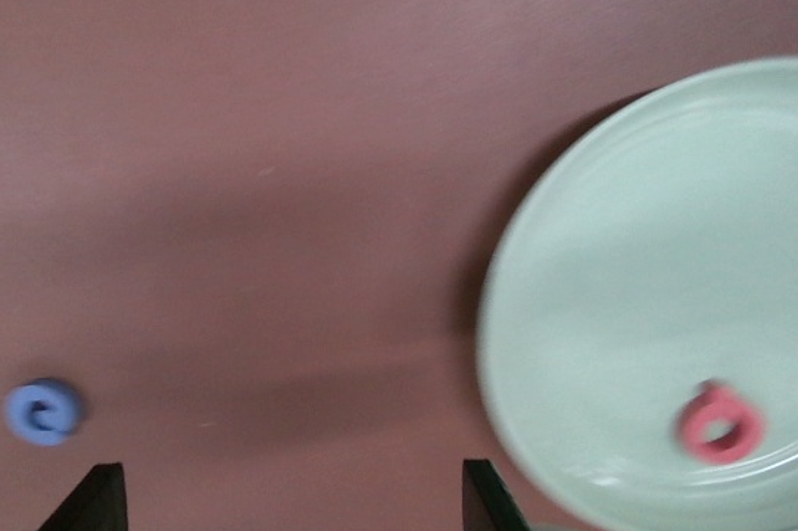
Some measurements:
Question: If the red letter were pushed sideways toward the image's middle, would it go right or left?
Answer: left

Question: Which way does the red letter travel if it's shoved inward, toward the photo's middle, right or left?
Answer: left

